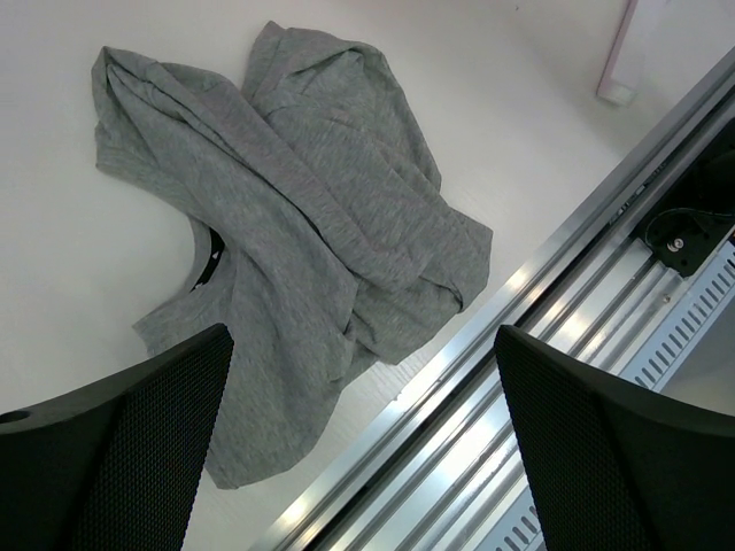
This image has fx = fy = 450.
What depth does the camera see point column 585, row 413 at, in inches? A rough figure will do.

Approx. 3 inches.

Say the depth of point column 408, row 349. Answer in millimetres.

Approx. 360 millimetres.

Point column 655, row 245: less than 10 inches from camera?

No.

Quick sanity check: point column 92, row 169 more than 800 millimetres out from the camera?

No.

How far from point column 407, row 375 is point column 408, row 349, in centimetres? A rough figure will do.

Approx. 3 centimetres.

